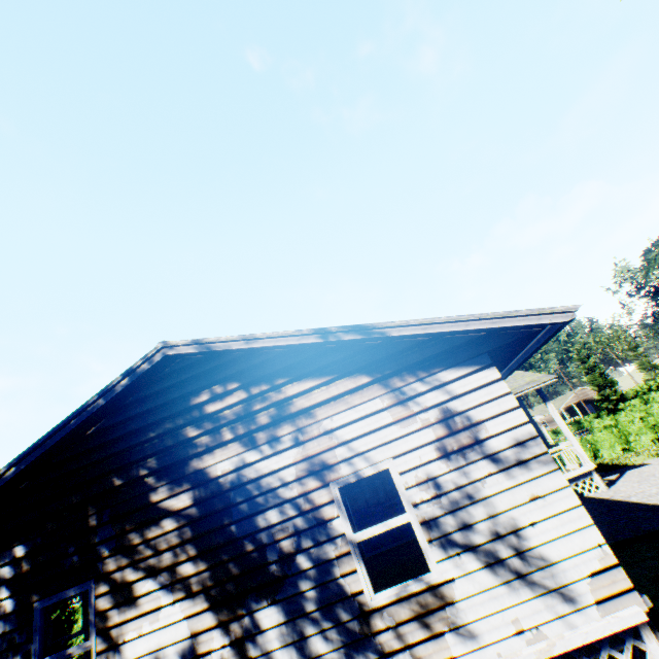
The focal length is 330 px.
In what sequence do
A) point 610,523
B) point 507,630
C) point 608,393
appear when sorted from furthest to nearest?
point 608,393 → point 610,523 → point 507,630

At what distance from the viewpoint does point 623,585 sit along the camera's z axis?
13.1 feet

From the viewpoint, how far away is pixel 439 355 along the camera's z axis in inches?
217

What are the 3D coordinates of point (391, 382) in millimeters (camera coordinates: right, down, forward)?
(1037, 883, 5484)

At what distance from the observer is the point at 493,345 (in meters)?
5.41

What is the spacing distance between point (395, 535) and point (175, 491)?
10738mm

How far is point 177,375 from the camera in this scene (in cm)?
631

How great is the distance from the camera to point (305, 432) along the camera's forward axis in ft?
17.8

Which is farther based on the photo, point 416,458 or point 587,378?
point 587,378

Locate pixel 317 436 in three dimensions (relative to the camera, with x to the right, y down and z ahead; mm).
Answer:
(-193, 1736, 5367)

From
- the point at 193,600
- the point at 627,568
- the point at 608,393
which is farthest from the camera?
the point at 608,393

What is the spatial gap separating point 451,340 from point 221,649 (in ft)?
18.3

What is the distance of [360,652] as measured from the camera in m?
4.20

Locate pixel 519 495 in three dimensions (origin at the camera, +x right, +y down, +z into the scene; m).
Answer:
(2.62, 2.29, 4.54)

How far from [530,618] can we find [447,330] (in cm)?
374

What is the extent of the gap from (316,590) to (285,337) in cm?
367

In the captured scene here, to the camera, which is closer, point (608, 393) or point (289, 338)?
point (289, 338)

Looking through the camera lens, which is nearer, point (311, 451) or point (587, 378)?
point (311, 451)

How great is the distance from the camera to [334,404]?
5523 mm

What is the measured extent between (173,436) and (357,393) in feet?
11.0

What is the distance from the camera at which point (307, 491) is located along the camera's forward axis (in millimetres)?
5066

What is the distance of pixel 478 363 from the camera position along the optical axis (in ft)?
17.5

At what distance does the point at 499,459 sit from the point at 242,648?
4.38 m
